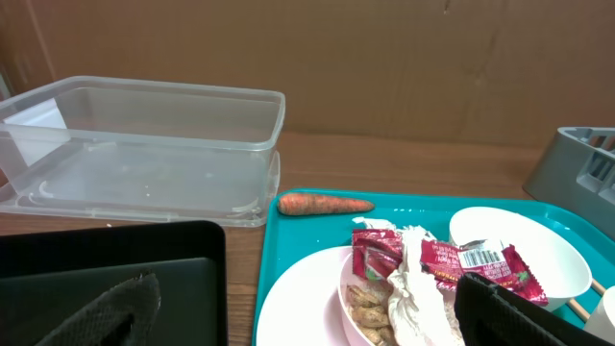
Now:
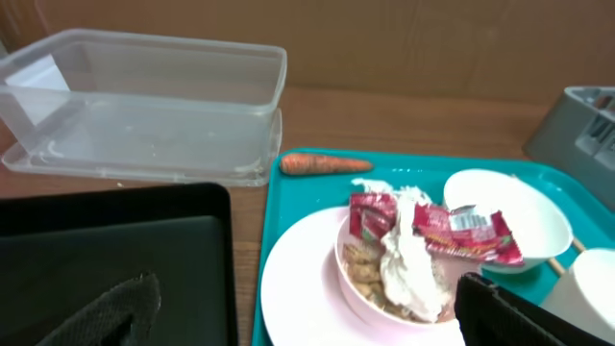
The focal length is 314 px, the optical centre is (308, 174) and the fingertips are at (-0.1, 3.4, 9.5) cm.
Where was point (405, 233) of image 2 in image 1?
[413, 269]
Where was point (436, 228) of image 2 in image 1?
[446, 265]
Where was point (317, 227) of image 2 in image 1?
[318, 267]
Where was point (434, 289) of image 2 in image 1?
[450, 335]
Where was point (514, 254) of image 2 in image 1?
[534, 290]
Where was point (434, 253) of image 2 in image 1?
[446, 292]
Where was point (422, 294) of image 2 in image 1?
[436, 340]
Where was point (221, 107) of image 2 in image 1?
[219, 143]
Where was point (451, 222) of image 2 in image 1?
[460, 259]
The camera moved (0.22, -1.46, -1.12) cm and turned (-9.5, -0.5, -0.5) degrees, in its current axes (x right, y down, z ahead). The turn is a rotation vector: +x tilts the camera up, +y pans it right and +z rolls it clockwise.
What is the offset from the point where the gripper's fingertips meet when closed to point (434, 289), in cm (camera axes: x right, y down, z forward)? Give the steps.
In image 1: (450, 335)
Lens distortion: small
Corrected for the turn = (450, 335) rotated by (9.5, 0.5, 0.5) degrees = (443, 275)
Shift in y = 275 - 289 = -14 px
Pixels from centre = 275 - 174 = 101 px
Depth = (focal length × move down - pixels from centre × move ahead) / shift = (314 × (-1.46) - 101 × (-1.12)) / (-14) = (-458.44 - (-113.12)) / (-14) = -345.32 / (-14) = 24.7 cm
Right of the camera ≈ 10.0 cm
Down from the camera ≈ 9.1 cm
Offset = (right, down, depth) - fingertips = (10.0, 9.1, 24.7) - (-0.1, 3.4, 9.5) = (10.1, 5.7, 15.2) cm
Between the fingers? no
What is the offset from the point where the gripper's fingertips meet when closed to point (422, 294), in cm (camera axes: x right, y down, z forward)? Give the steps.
In image 1: (436, 340)
Lens distortion: small
Corrected for the turn = (436, 340) rotated by (9.5, 0.5, 0.5) degrees = (429, 280)
Shift in y = 280 - 294 = -14 px
Pixels from centre = 280 - 174 = 106 px
Depth = (focal length × move down - pixels from centre × move ahead) / shift = (314 × (-1.46) - 106 × (-1.12)) / (-14) = (-458.44 - (-118.72)) / (-14) = -339.72 / (-14) = 24.3 cm
Right of the camera ≈ 8.9 cm
Down from the camera ≈ 9.4 cm
Offset = (right, down, depth) - fingertips = (8.9, 9.4, 24.3) - (-0.1, 3.4, 9.5) = (9.0, 6.0, 14.8) cm
Between the fingers? no
